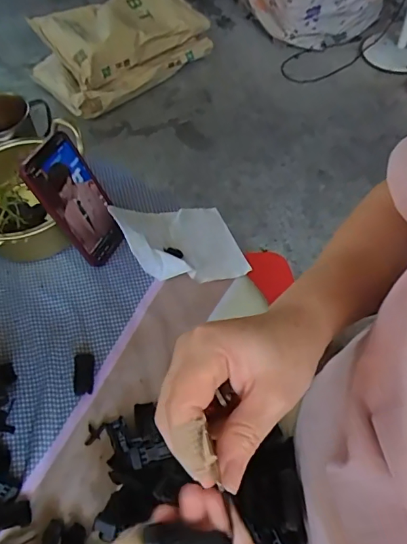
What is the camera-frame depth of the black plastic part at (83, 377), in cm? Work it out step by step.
Opposite edges: (84, 352), (83, 395)
True size across the line of sight ≈ 4.8 cm
Size in the image = sqrt((84 - 83)^2 + (395 - 352)^2) = 43 px
Focal length ≈ 450 px
Depth = focal length * true size / size in the image = 450 * 4.8 / 43 = 50.2 cm
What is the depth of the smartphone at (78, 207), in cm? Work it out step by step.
Opposite edges: (38, 148), (114, 251)
True size across the line of sight ≈ 15.5 cm
Size in the image = sqrt((114 - 38)^2 + (251 - 148)^2) = 128 px
Depth = focal length * true size / size in the image = 450 * 15.5 / 128 = 54.5 cm
